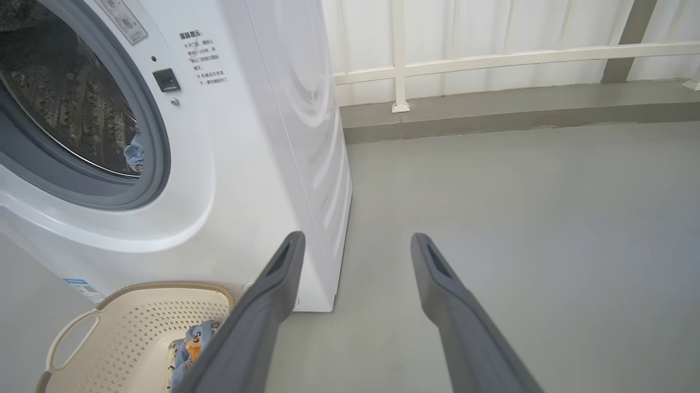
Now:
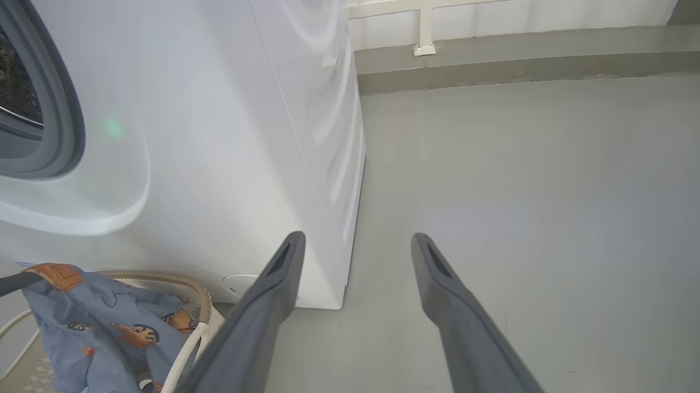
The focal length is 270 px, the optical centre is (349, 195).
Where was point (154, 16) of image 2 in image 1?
[238, 130]
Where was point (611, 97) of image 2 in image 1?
[550, 143]
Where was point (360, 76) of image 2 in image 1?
[346, 129]
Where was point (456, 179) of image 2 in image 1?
[424, 211]
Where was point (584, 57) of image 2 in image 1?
[528, 112]
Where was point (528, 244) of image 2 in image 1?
[476, 259]
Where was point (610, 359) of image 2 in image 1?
[532, 341]
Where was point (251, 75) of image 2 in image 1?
[281, 153]
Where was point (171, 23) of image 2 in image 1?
[246, 133]
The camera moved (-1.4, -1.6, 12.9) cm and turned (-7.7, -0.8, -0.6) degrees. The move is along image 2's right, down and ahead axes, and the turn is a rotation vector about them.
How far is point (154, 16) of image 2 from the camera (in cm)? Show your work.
Match in image 1: (238, 130)
Lens distortion: too large to triangulate
Depth ≈ 11.7 cm
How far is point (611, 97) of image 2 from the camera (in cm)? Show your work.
Match in image 1: (550, 143)
Lens distortion: too large to triangulate
Depth ≈ 58.6 cm
